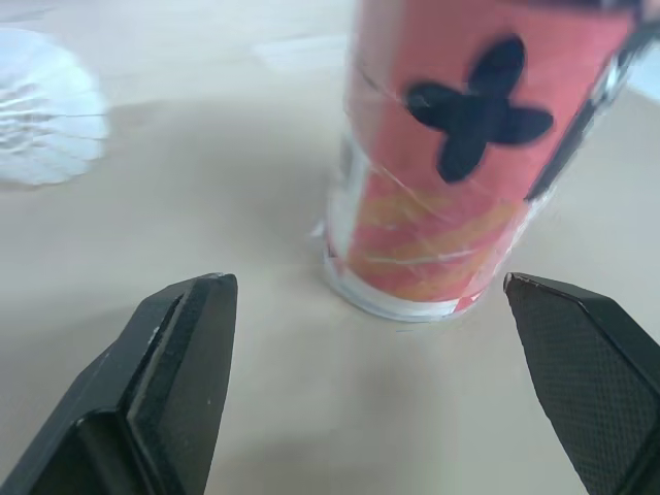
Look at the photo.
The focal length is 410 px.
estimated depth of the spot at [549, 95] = 7 cm
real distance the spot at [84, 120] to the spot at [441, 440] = 19 cm
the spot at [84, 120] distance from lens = 18 cm
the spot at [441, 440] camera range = 10 cm
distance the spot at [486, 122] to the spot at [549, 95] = 1 cm
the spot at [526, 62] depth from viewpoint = 7 cm
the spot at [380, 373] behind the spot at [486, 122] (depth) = 4 cm
